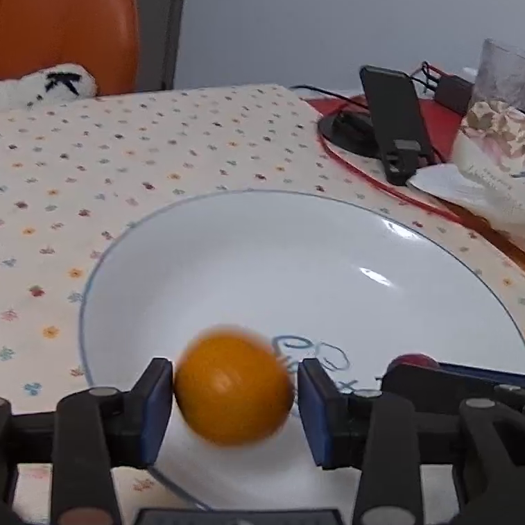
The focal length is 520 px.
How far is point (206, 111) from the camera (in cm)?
46.6
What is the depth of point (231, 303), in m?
0.258
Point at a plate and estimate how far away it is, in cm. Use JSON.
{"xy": [345, 286], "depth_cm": 27.8}
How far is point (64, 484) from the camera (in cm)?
6.9
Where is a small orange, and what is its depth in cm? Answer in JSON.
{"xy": [233, 390], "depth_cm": 13.4}
